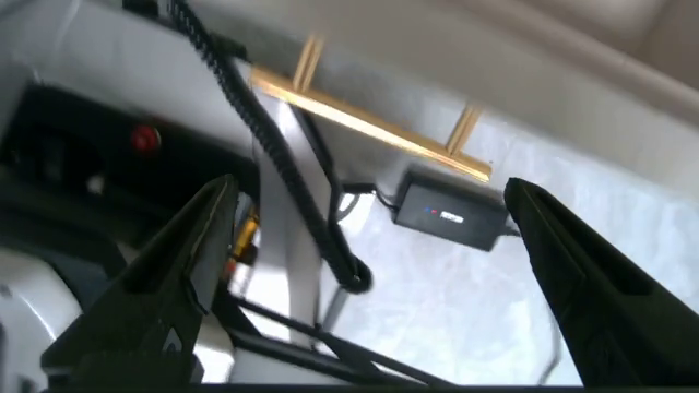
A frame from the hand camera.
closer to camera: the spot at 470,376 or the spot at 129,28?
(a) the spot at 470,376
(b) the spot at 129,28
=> (b) the spot at 129,28
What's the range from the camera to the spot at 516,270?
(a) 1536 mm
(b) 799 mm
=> (b) 799 mm
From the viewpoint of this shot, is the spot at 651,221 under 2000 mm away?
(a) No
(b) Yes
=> (b) Yes
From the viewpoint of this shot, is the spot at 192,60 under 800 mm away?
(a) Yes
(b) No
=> (a) Yes
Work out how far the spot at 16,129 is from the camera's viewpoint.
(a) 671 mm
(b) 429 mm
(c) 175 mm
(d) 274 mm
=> (b) 429 mm
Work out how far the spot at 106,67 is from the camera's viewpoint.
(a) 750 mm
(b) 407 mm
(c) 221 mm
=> (b) 407 mm
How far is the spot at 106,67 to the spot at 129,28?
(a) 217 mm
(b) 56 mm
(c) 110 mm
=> (b) 56 mm
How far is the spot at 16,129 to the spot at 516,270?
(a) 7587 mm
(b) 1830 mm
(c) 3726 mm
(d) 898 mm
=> (d) 898 mm
